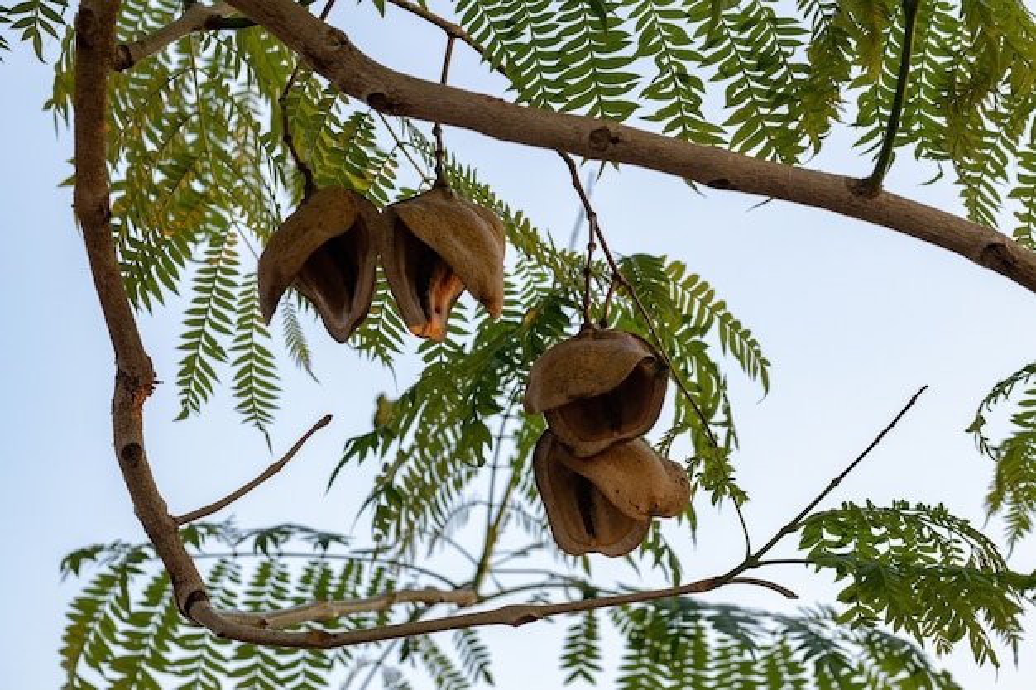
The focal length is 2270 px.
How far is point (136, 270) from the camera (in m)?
1.094
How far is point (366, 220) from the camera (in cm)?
85.7
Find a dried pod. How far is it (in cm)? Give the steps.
Pixel: (325, 258)
Edge pixels: (325, 326), (345, 187)
Span in pixels = sqrt((345 - 325)**2 + (326 - 187)**2) = 140 px
True span ~ 5.3 cm
Distance = focal length * true span / span in pixels = 2270 * 5.3 / 140 = 85.9 cm
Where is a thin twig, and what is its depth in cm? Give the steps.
Pixel: (454, 621)
Edge pixels: (206, 626), (791, 591)
Span in pixels = sqrt((791 - 206)**2 + (626 - 591)**2) = 586 px
True span ~ 20.6 cm
Distance = focal length * true span / span in pixels = 2270 * 20.6 / 586 = 79.8 cm
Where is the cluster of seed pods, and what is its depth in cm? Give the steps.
Pixel: (404, 250)
Edge pixels: (259, 263), (502, 255)
Span in pixels = sqrt((502 - 259)**2 + (263 - 255)**2) = 243 px
True span ~ 9.2 cm
Distance = focal length * true span / span in pixels = 2270 * 9.2 / 243 = 85.9 cm
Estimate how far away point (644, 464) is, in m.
0.871
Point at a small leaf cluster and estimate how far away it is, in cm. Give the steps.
Pixel: (919, 575)
Edge pixels: (801, 523), (1020, 619)
Span in pixels = sqrt((1020 - 801)**2 + (619 - 523)**2) = 239 px
True span ~ 10.0 cm
Distance = focal length * true span / span in pixels = 2270 * 10.0 / 239 = 95.0 cm
